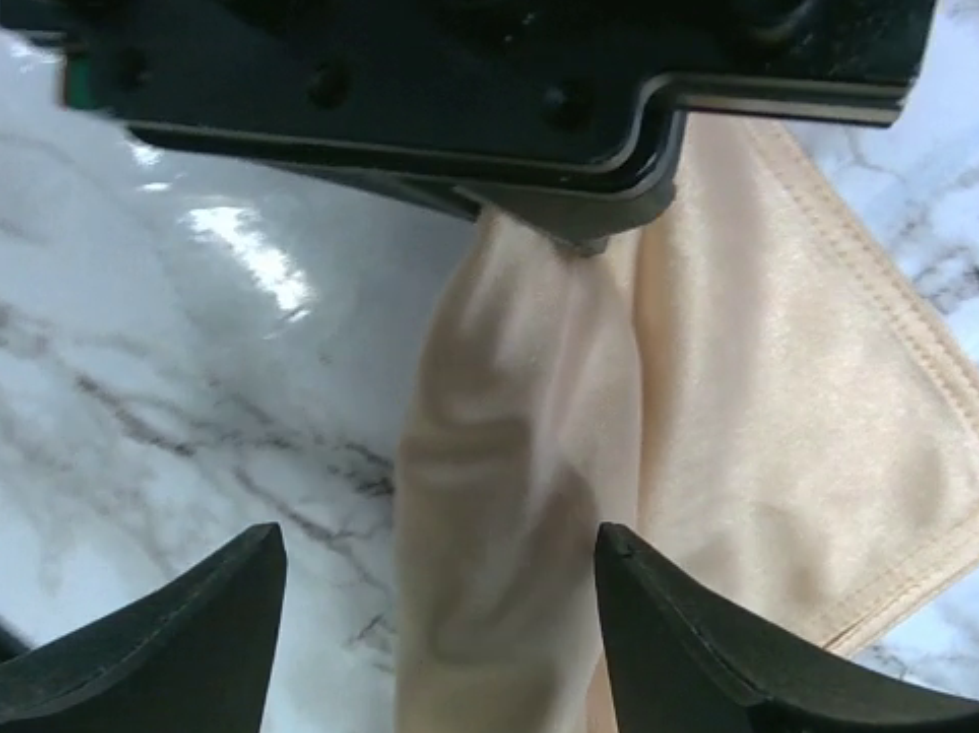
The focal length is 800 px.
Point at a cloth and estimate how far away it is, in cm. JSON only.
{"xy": [734, 386], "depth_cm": 17.9}
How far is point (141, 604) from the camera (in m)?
0.105
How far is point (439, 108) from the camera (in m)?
0.062
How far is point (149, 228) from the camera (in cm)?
17.1
